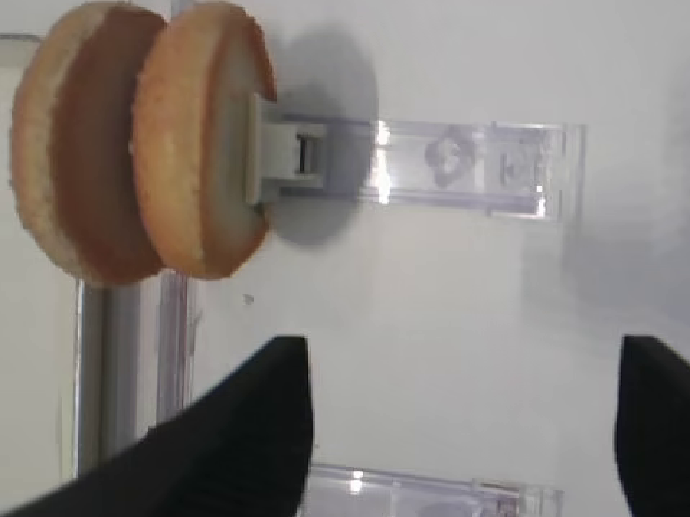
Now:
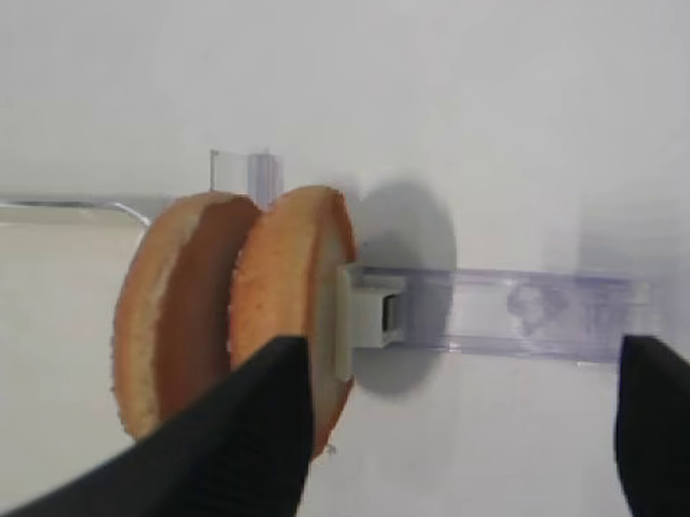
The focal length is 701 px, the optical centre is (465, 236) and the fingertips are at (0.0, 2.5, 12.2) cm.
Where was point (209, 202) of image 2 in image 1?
[116, 6]
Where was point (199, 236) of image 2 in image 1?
[103, 36]
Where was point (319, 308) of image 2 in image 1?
[224, 118]
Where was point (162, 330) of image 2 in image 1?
[60, 118]
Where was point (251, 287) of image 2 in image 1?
[152, 82]
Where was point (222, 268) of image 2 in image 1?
[127, 74]
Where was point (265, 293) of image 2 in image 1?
[165, 86]
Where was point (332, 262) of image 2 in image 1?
[244, 86]
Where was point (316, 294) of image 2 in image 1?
[220, 99]
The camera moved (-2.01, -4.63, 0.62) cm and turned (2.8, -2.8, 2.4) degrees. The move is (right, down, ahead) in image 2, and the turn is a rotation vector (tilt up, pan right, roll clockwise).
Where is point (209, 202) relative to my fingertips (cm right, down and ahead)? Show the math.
Match in image 1: (116, 6)
Lens distortion: small
Without the rotation = (116, 6) rotated by (-2.8, 2.8, -2.4) degrees = (154, 62)
Parallax in y = 62 − 202 = -140 px
Pixels from centre = 62 − 236 = -174 px
Depth = (focal length × move down − pixels from centre × move ahead) / parallax = (701 × (-4.63) − (-174) × 0.62) / (-140) = (-3245.63 − (-107.88)) / (-140) = -3137.75 / (-140) = 22.4 cm
Right of the camera = (x − centre x) × depth / focal length = (209 − 465) × 22.4 / 701 = -8.2 cm
Down from the camera = (y − centre y) × depth / focal length = (202 − 236) × 22.4 / 701 = -1.1 cm
From the fingertips = (right, down, depth) − fingertips = (-8.2, -1.1, 22.4) − (0.0, 2.5, 12.2) = (-8.2, -3.6, 10.2) cm
If I closed now, would that point be between the fingertips? no
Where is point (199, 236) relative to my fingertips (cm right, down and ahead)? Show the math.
Match in image 1: (103, 36)
Lens distortion: small
Without the rotation = (103, 36) rotated by (-2.8, 2.8, -2.4) degrees = (142, 91)
Parallax in y = 91 − 236 = -145 px
Pixels from centre = 91 − 236 = -145 px
Depth = (focal length × move down − pixels from centre × move ahead) / parallax = (701 × (-4.63) − (-145) × 0.62) / (-145) = (-3245.63 − (-89.9)) / (-145) = -3155.73 / (-145) = 21.8 cm
Right of the camera = (x − centre x) × depth / focal length = (199 − 465) × 21.8 / 701 = -8.3 cm
Down from the camera = (y − centre y) × depth / focal length = (236 − 236) × 21.8 / 701 = 0.0 cm
From the fingertips = (right, down, depth) − fingertips = (-8.3, 0.0, 21.8) − (0.0, 2.5, 12.2) = (-8.3, -2.5, 9.6) cm
If I closed now, would that point be between the fingertips? no
